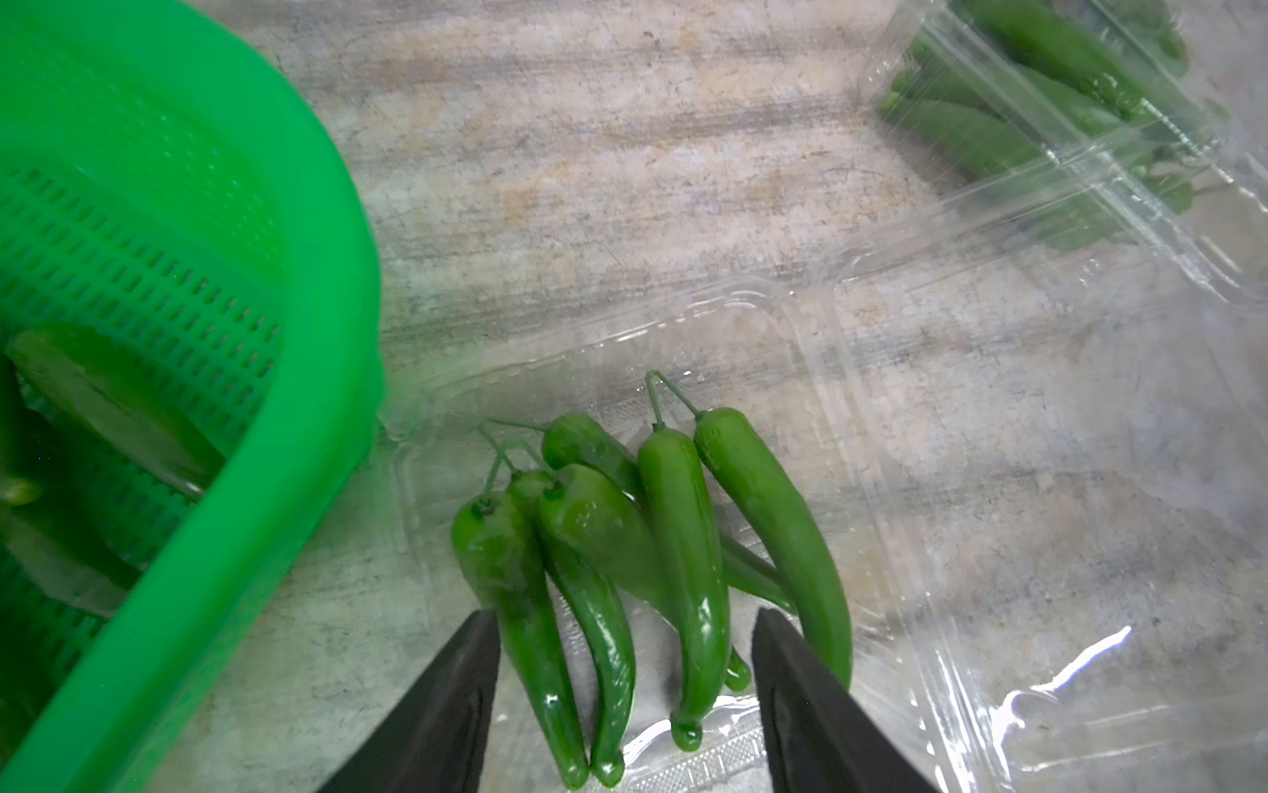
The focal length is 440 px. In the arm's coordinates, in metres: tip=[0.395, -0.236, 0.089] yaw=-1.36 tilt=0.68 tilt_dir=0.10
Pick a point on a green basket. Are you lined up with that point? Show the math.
Green basket: pixel (187, 232)
Going straight down, the gripper lands at: (615, 590)
Offset right in the picture ≈ -0.164 m
Offset up in the picture ≈ 0.120 m
Picture right, in the arm's axes = (cos(yaw), sin(yaw)) = (cos(-1.36), sin(-1.36)) = (0.209, -0.978)
Picture up, in the arm's axes = (-sin(yaw), cos(yaw)) = (0.978, 0.209)
Move = offset right × picture right + offset up × picture up = -0.164 × (0.209, -0.978) + 0.120 × (0.978, 0.209) = (0.083, 0.185) m
Target = tip + move = (0.395, -0.236) + (0.083, 0.185) = (0.478, -0.051) m
Distance to move = √(0.083² + 0.185²) = 0.203 m
Lined up (within 0.02 m)? 0.203 ≥ 0.02, so no
